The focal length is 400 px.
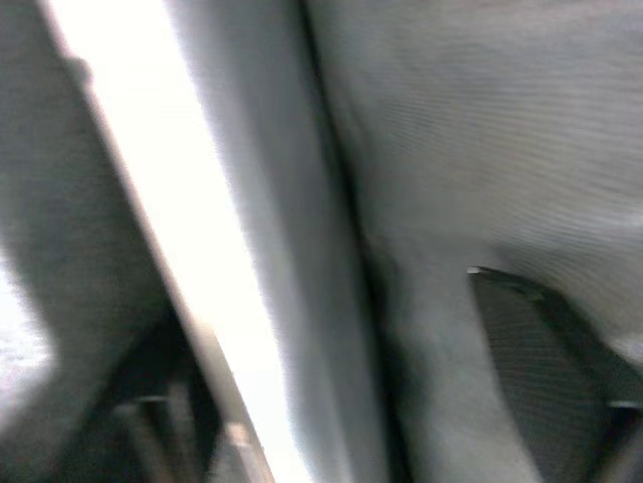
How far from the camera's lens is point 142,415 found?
0.065m

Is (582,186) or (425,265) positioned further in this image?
(425,265)

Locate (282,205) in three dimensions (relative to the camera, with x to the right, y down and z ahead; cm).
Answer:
(-0.9, -0.8, 9.1)

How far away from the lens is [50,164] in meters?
0.067

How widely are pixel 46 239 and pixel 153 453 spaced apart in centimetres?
4.1

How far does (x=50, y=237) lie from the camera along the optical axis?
67 millimetres

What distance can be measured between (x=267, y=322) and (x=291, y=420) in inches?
0.93

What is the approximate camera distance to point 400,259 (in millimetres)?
147

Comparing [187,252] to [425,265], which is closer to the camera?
[187,252]

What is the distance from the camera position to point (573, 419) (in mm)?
68

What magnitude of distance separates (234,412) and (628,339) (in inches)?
3.16

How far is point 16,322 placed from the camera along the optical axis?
64mm

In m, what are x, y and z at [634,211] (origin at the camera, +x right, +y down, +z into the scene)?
(0.060, -0.005, 0.074)

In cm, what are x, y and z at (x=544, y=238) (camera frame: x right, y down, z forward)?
(5.0, 0.0, 8.9)

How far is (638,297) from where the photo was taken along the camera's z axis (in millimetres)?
77

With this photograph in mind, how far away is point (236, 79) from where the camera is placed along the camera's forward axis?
0.079 m

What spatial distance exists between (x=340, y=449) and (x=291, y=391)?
0.103ft

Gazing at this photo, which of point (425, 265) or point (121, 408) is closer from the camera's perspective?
point (121, 408)

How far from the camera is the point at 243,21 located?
82mm

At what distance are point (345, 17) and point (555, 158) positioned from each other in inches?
2.95

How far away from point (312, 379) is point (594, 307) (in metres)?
0.063
